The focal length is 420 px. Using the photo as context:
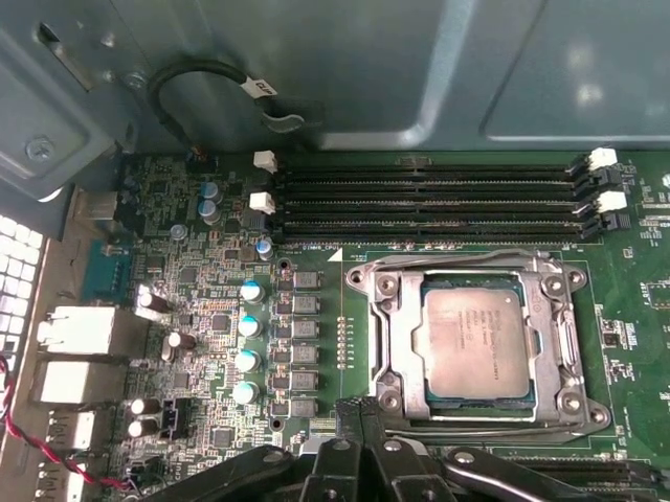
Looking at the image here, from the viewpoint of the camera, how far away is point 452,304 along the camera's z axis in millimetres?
169

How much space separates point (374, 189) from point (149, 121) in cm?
10.1

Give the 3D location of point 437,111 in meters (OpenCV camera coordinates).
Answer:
(0.044, -0.061, 0.175)

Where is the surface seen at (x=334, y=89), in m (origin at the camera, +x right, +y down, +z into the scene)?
(0.001, -0.067, 0.166)

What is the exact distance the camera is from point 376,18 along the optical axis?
5.27 inches

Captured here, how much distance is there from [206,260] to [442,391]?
0.374ft

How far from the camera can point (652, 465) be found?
156 millimetres

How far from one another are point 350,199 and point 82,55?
0.113 meters

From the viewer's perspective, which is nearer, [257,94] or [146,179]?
[257,94]

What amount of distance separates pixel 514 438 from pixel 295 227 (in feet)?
0.404

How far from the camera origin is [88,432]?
153mm

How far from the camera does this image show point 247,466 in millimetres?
99

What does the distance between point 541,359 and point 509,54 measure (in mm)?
114

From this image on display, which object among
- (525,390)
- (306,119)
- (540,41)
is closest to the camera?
(540,41)

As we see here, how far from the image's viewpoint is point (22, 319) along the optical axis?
0.467 feet

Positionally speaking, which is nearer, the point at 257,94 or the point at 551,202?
the point at 257,94

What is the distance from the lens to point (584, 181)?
178 mm

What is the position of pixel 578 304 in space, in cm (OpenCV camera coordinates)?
(10.4, 2.1, 17.5)

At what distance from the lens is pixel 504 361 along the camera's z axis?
6.36 inches

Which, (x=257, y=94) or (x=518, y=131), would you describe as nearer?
(x=257, y=94)

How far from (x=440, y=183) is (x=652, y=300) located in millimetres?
102

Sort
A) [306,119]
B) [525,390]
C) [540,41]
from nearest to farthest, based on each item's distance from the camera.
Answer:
1. [540,41]
2. [525,390]
3. [306,119]

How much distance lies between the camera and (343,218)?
0.617 ft
